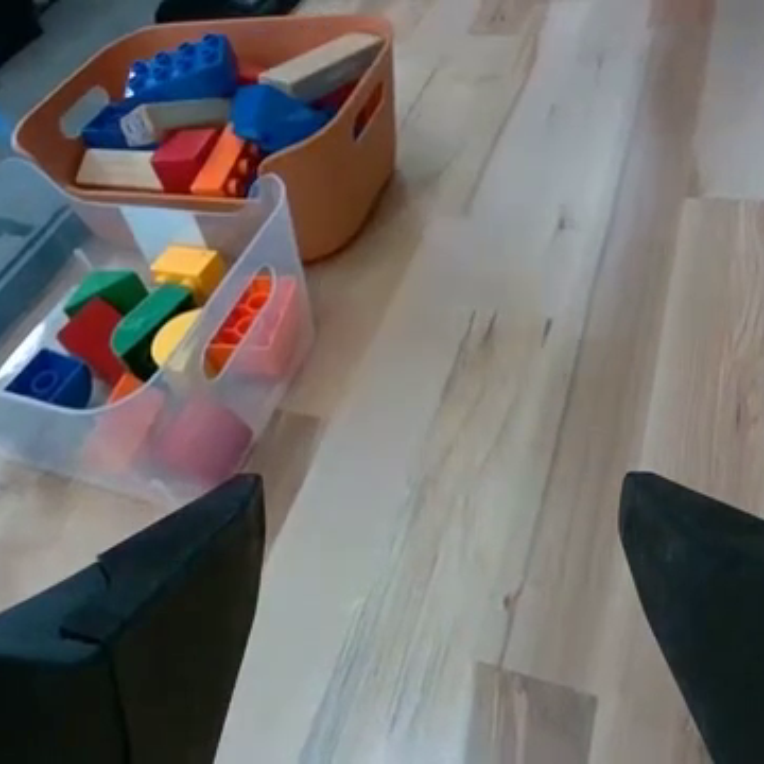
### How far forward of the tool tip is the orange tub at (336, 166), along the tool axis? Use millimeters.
269mm.

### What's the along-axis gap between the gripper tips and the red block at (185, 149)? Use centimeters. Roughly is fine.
29cm.

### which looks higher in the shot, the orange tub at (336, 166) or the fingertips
The orange tub at (336, 166).

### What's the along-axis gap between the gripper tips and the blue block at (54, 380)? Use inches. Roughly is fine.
8in.

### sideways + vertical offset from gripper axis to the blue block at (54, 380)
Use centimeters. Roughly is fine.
Left by 17cm; down by 5cm.

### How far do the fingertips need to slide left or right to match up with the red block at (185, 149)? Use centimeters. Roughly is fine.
Left by 11cm.

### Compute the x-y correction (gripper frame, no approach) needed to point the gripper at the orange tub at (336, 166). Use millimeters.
Left by 32mm; up by 42mm.

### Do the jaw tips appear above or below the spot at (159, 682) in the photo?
Above.

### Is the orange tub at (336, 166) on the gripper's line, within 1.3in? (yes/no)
No.

